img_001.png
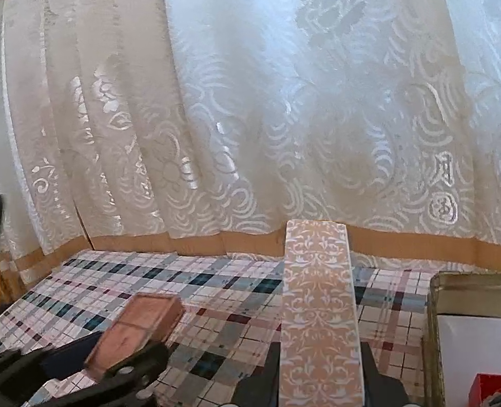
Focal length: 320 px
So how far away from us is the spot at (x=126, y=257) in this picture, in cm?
From where the picture was taken, the spot at (x=126, y=257) is about 46.4 cm away.
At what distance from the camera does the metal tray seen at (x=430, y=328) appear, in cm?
From the viewpoint of this photo, the metal tray seen at (x=430, y=328) is 14.0 cm away.
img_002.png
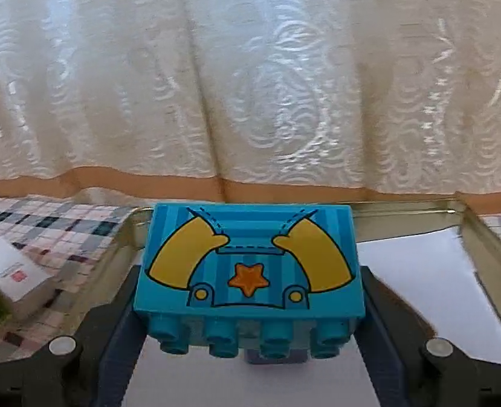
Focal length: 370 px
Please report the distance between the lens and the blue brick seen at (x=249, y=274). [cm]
The blue brick seen at (x=249, y=274) is at a depth of 9.7 cm.
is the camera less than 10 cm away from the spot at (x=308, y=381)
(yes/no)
No.
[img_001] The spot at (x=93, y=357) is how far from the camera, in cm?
The spot at (x=93, y=357) has a depth from the camera of 16.4 cm.
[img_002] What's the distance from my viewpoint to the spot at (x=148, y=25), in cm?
The scene depth at the spot at (x=148, y=25) is 29.9 cm.
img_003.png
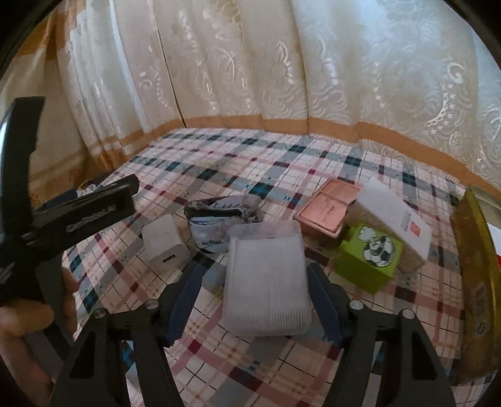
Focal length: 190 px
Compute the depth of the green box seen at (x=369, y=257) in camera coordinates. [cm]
From the viewpoint of this photo, the green box seen at (x=369, y=257) is 10.5 cm away.
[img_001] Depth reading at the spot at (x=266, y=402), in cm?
The spot at (x=266, y=402) sits 7.3 cm from the camera.
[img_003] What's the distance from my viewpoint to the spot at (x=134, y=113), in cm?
The spot at (x=134, y=113) appears at a camera distance of 46.6 cm.
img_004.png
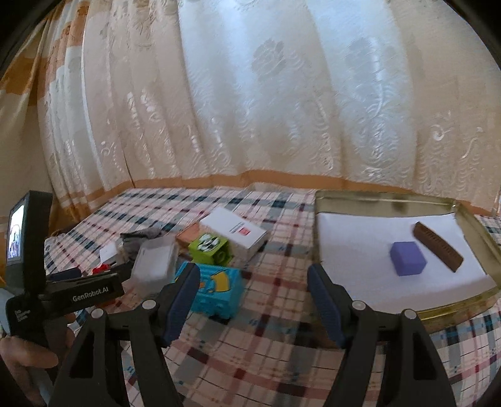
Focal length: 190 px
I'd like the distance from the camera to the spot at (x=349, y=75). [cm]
The spot at (x=349, y=75) lies at roughly 22.0 cm from the camera.
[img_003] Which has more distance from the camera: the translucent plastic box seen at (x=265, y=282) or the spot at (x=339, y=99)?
Seen from the camera, of the spot at (x=339, y=99) and the translucent plastic box seen at (x=265, y=282) the further one is the spot at (x=339, y=99).
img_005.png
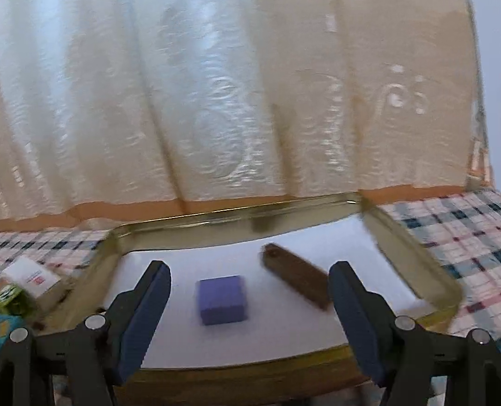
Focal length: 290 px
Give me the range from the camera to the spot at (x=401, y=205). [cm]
The spot at (x=401, y=205) is at a depth of 36.9 cm.
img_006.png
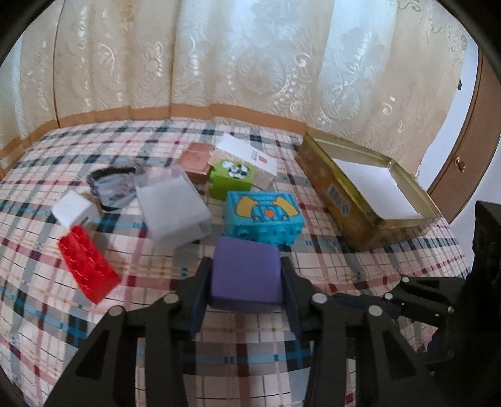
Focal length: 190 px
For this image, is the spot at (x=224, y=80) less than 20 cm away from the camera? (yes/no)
No.
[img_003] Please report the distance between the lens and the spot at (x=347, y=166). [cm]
The spot at (x=347, y=166) is at a depth of 22.1 cm.
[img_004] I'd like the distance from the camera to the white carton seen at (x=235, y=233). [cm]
The white carton seen at (x=235, y=233) appears at a camera distance of 22.9 cm.
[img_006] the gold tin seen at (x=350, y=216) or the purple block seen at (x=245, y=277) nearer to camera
Of the two, the gold tin seen at (x=350, y=216) and the purple block seen at (x=245, y=277), the one nearest the camera is the purple block.
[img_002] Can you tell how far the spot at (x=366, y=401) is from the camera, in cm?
From the lens, the spot at (x=366, y=401) is about 18.5 cm away.
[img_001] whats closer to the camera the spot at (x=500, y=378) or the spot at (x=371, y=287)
From the camera's viewpoint, the closer of the spot at (x=500, y=378) and the spot at (x=371, y=287) is the spot at (x=500, y=378).
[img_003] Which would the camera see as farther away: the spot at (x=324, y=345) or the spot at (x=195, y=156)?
In terms of distance to the camera, between the spot at (x=324, y=345) and the spot at (x=195, y=156) the larger belongs to the spot at (x=195, y=156).
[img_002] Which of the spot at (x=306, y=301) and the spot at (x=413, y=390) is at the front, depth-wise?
Measured from the camera, the closer of the spot at (x=306, y=301) and the spot at (x=413, y=390) is the spot at (x=413, y=390).
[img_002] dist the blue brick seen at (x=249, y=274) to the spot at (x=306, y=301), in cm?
From the blue brick seen at (x=249, y=274) to the spot at (x=306, y=301) it is 1.6 cm.
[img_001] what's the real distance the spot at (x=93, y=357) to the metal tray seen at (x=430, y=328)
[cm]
The straight-line distance between the spot at (x=93, y=357) and the metal tray seen at (x=430, y=328) is 20.3 cm.
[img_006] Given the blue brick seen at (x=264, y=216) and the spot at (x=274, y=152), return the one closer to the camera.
Between the blue brick seen at (x=264, y=216) and the spot at (x=274, y=152), the one more in the foreground is the blue brick seen at (x=264, y=216).
